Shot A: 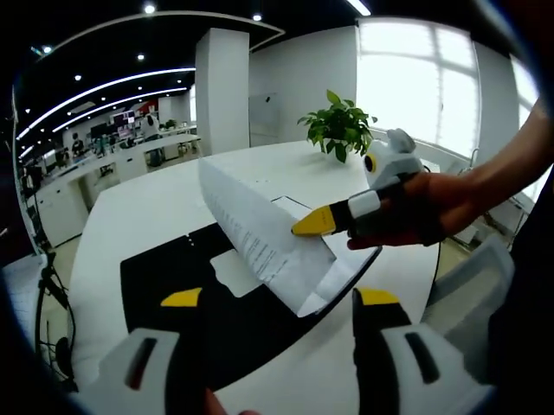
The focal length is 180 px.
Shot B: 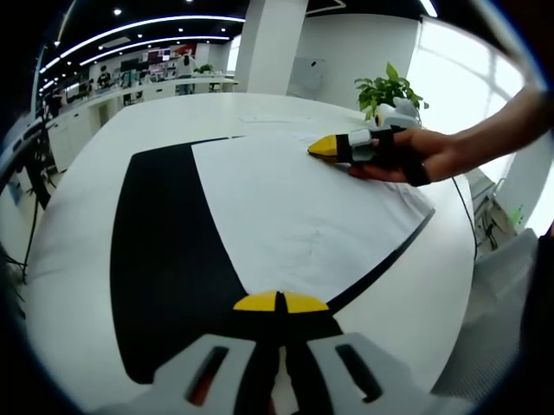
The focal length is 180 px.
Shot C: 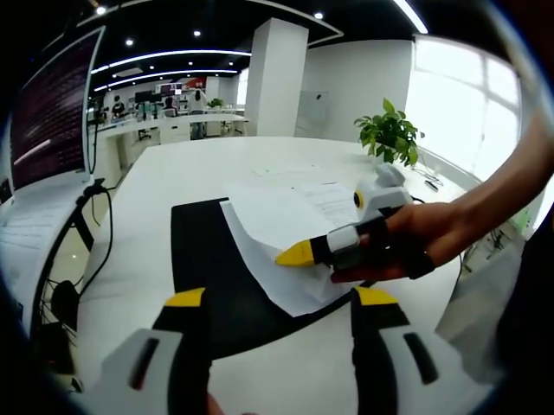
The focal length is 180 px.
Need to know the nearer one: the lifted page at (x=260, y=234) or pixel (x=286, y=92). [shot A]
the lifted page at (x=260, y=234)
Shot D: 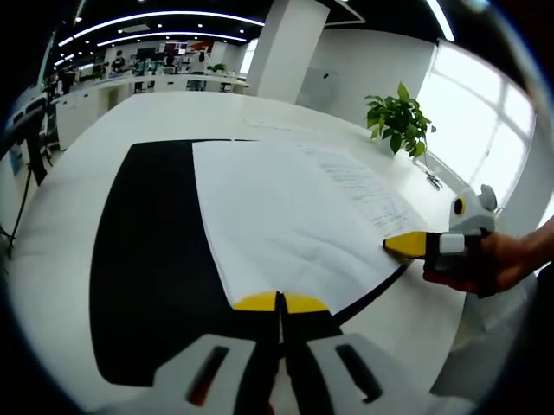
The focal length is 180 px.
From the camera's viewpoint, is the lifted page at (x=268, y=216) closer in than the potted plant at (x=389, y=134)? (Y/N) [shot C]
Y
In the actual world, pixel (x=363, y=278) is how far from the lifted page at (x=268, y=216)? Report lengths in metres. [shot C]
0.22 meters
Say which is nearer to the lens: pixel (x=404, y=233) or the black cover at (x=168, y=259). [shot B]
the black cover at (x=168, y=259)
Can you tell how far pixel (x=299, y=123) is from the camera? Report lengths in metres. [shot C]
3.57 meters
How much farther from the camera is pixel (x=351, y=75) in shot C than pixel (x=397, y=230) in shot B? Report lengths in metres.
2.12 meters
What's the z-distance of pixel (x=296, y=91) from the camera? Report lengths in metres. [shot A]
2.60 meters
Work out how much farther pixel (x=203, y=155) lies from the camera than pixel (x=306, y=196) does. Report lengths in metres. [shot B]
0.04 meters
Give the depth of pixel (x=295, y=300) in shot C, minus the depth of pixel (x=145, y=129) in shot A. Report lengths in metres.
-2.88 meters
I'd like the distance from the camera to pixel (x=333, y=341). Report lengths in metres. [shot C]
0.17 meters
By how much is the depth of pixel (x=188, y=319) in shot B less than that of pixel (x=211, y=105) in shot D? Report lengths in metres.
0.42 meters
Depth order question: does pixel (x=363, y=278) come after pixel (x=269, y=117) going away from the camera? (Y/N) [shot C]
N
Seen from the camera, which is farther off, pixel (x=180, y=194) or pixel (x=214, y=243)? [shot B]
pixel (x=180, y=194)
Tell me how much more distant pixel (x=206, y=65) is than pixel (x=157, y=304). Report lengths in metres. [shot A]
1.77 meters
